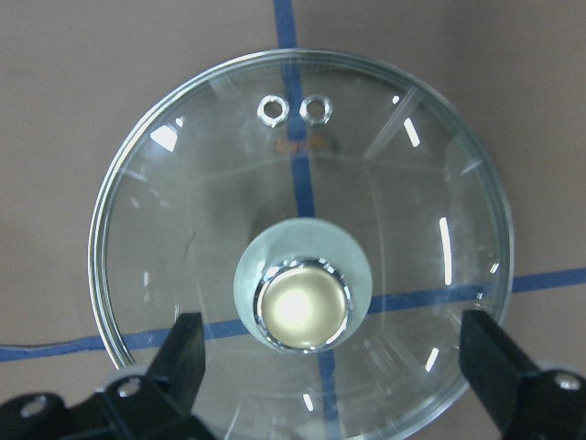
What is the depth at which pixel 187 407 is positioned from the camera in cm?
12.3

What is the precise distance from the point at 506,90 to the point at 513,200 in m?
0.061

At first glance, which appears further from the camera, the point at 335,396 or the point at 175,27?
the point at 335,396

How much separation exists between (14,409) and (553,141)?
264 mm

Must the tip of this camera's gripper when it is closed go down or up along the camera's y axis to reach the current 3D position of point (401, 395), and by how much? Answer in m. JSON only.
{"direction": "down", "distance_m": 0.068}

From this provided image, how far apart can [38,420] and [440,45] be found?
0.233 m

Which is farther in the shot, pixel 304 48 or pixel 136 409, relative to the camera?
pixel 304 48

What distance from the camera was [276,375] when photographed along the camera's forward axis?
255mm

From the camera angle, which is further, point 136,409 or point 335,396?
point 335,396

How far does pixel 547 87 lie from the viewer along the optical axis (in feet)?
0.766

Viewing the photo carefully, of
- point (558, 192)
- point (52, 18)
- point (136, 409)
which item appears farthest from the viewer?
point (558, 192)

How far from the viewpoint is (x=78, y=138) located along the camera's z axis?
0.760 feet

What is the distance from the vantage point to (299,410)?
25.9 centimetres

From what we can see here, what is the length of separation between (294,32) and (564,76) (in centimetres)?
14.9

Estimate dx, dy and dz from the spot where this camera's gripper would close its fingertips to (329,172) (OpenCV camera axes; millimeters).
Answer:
(4, -64, 78)

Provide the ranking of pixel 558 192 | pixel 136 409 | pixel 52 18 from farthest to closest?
1. pixel 558 192
2. pixel 52 18
3. pixel 136 409

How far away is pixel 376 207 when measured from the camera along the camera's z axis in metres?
0.241

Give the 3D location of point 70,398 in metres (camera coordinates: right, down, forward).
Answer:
(-0.137, 0.107, 0.254)

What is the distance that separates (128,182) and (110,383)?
15.5 cm

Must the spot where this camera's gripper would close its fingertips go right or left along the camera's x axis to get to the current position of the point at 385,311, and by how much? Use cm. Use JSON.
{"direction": "right", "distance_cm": 3.8}

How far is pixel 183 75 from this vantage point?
228 millimetres

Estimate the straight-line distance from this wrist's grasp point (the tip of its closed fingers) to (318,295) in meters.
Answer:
0.020

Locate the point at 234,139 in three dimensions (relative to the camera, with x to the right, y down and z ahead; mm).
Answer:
(-36, -43, 232)

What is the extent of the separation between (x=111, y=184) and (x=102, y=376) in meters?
0.115

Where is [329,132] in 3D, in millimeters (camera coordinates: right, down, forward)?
(16, -47, 234)

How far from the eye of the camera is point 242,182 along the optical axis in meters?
0.236

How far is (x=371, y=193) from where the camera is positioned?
23.9cm
